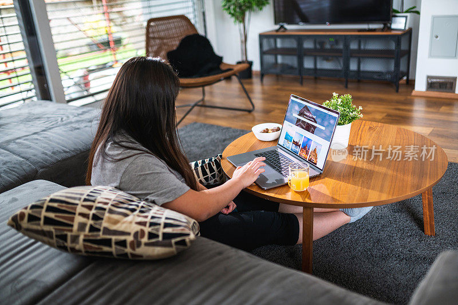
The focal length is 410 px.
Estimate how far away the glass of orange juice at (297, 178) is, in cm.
148.8
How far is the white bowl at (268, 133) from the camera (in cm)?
201.9
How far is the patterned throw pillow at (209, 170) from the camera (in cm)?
183.9
